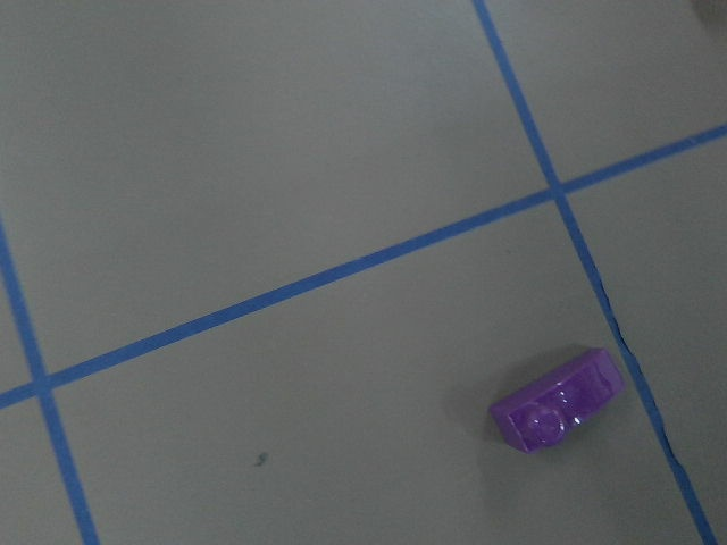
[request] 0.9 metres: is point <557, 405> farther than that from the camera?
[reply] nope
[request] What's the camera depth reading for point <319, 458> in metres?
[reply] 0.371
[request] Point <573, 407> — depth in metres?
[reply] 0.363
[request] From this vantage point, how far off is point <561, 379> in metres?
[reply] 0.368
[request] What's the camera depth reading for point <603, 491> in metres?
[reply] 0.388
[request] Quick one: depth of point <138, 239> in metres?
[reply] 0.378
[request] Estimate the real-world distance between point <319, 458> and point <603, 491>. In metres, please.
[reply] 0.210
